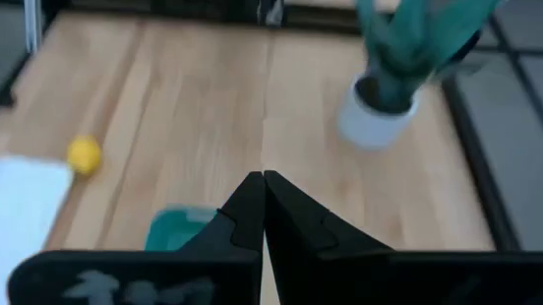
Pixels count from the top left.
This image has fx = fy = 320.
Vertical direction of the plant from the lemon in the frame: up
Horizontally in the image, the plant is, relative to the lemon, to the right.
